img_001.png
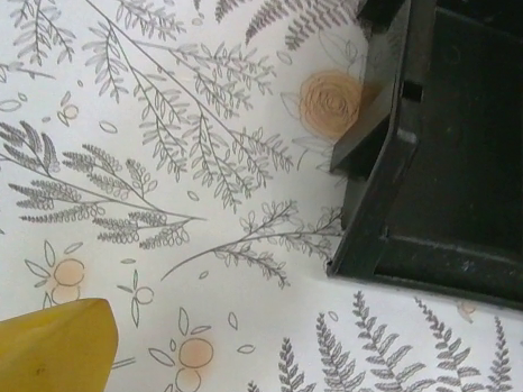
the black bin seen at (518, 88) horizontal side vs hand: right
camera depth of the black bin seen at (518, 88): 259mm
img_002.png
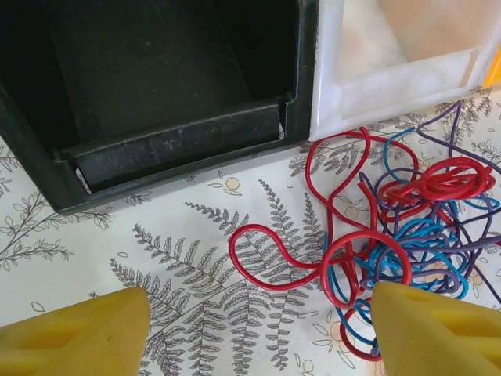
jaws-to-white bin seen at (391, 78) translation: right by 68mm, up by 55mm and forward by 94mm
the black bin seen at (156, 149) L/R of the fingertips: left
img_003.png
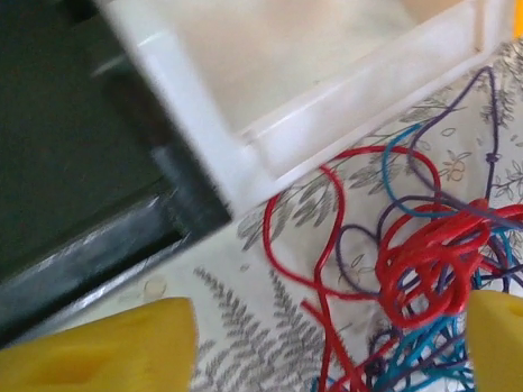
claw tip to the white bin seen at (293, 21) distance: 130mm
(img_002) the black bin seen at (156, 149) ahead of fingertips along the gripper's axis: 54mm
